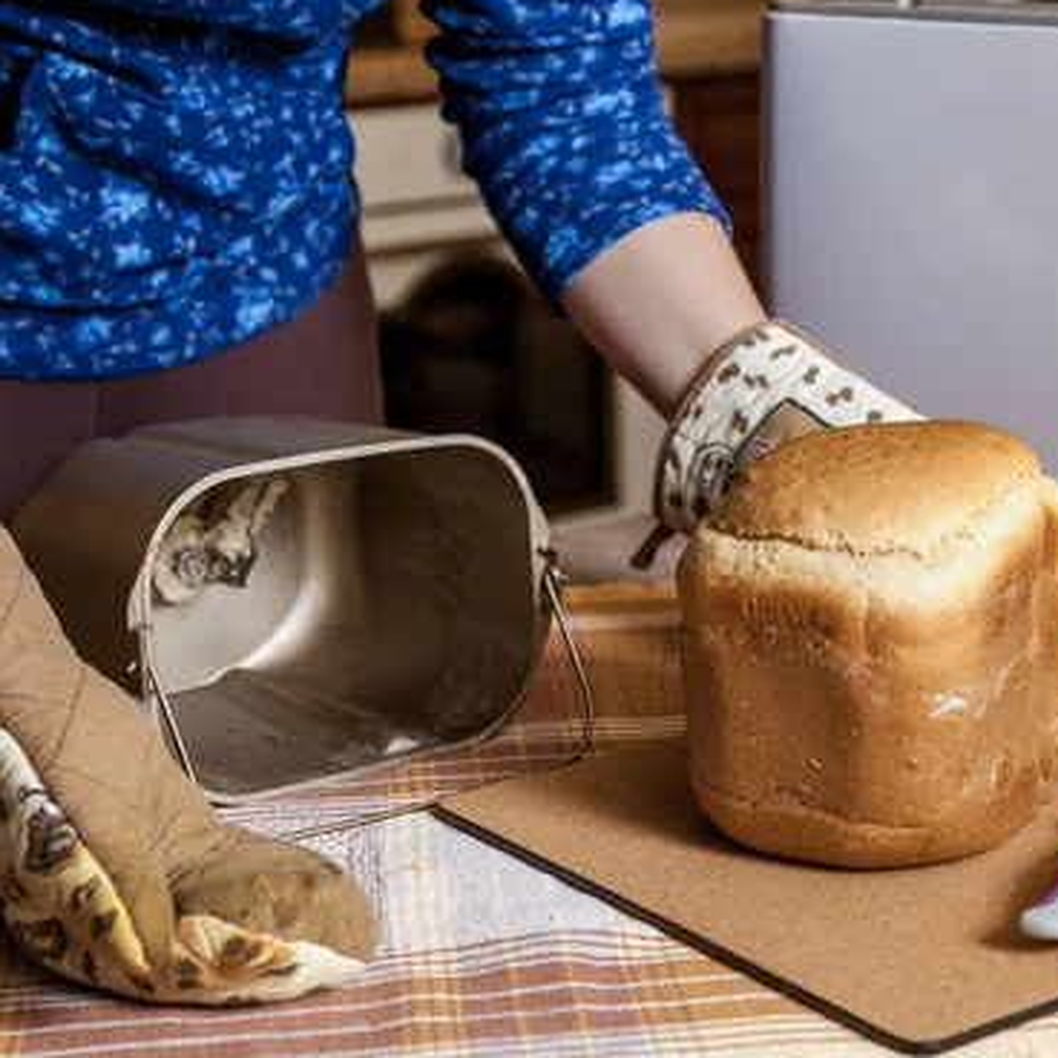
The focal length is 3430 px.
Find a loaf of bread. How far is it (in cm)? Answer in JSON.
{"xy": [881, 648], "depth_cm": 109.6}
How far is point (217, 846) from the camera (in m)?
1.05
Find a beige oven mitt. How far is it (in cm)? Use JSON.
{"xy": [817, 401], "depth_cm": 129.3}
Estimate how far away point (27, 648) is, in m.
1.06
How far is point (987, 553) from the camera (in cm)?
110.6
